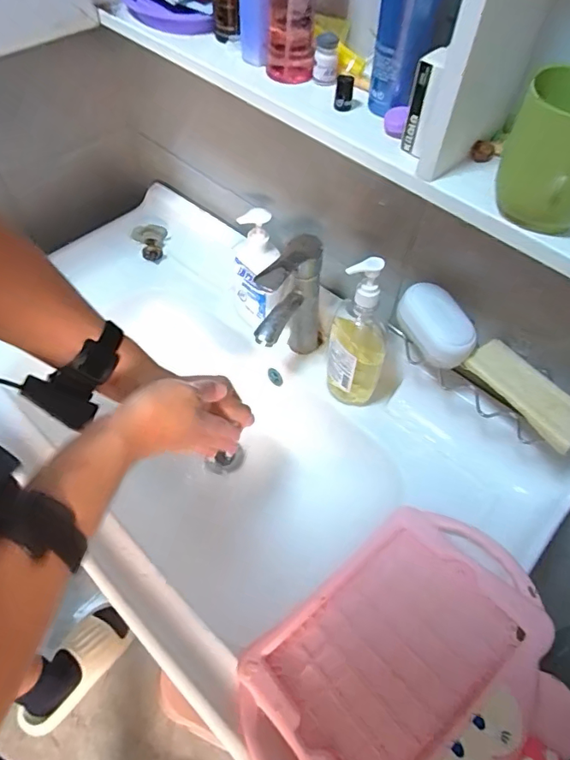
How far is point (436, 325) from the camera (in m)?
0.512
